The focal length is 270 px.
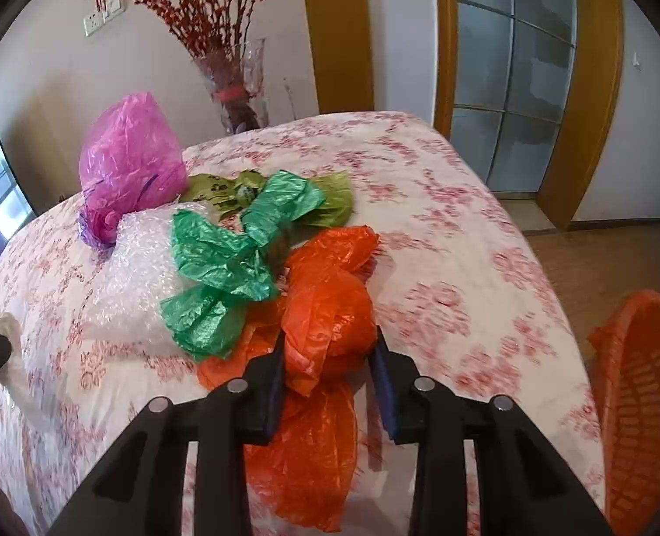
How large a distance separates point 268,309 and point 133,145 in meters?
0.212

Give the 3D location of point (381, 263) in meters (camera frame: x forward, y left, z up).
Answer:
(0.168, -0.033, 0.003)

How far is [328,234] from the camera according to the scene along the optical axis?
6.20 inches

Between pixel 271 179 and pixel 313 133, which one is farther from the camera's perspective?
pixel 313 133

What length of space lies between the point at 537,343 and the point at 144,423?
0.620 ft

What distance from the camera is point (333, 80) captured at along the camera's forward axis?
0.613 m

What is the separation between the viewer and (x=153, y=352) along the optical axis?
0.138 meters

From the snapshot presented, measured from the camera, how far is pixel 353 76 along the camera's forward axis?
1.982 feet

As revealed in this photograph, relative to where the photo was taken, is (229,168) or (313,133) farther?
(313,133)

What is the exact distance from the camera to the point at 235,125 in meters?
0.424

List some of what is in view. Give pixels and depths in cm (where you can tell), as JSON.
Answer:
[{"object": "crumpled green bag", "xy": [228, 268], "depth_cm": 12.9}, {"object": "orange basket", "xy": [639, 399]}, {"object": "pink bag", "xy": [127, 158], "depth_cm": 18.5}, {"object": "orange plastic bag", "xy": [328, 316], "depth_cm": 10.0}, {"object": "olive bag", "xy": [319, 198], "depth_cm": 17.5}]

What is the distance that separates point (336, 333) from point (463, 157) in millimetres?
1379

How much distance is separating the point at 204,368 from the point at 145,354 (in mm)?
56

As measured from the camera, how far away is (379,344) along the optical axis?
104 mm

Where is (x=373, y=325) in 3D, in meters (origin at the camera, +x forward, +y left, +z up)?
(0.106, -0.018, -0.023)

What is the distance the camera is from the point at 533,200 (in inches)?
52.62

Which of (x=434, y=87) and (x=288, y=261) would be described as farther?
(x=434, y=87)

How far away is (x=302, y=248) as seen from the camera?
0.156 metres
